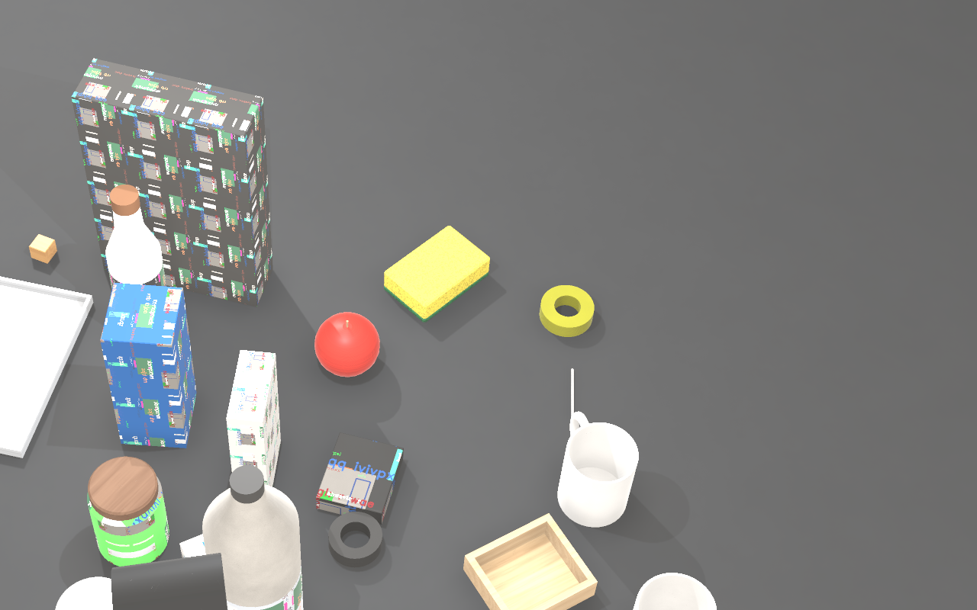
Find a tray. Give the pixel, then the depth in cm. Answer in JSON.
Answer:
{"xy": [530, 569], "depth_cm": 173.9}

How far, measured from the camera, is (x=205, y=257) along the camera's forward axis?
1.88 meters

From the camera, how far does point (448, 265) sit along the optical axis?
6.390 ft

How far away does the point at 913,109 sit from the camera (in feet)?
7.27

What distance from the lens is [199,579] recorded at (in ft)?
3.59

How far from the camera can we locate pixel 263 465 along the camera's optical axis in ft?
5.58

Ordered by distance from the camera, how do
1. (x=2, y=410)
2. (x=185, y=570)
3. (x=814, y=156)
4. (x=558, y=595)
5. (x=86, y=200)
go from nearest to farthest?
1. (x=185, y=570)
2. (x=558, y=595)
3. (x=2, y=410)
4. (x=86, y=200)
5. (x=814, y=156)

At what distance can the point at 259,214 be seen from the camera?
1843 millimetres

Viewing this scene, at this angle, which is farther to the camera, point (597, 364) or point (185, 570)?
point (597, 364)

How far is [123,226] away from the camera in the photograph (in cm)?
173.9

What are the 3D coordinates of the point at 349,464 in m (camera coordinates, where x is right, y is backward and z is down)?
(-0.152, -1.778, 0.175)

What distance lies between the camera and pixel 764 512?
71.13 inches

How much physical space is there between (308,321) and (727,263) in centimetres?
52.5

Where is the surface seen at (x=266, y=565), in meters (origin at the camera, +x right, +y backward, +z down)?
(-0.201, -1.466, 0.235)

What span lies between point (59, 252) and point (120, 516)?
459mm

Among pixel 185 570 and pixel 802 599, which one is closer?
pixel 185 570

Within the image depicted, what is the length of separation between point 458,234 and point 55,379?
19.85 inches

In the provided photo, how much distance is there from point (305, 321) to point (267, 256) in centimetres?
8.9
